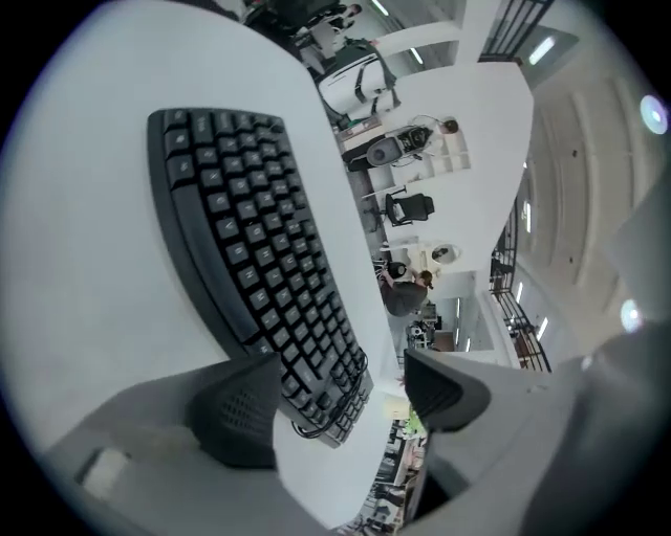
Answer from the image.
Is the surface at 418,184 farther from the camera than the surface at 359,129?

Yes.

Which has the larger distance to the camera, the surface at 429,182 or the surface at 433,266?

The surface at 433,266 sits farther back.

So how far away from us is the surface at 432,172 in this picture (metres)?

About 2.18 m.

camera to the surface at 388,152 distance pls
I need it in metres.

Somewhere near 1.71 m.

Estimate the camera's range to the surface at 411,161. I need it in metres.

Estimated at 2.22 m.

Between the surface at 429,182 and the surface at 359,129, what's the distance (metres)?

Roughly 1.46 m.

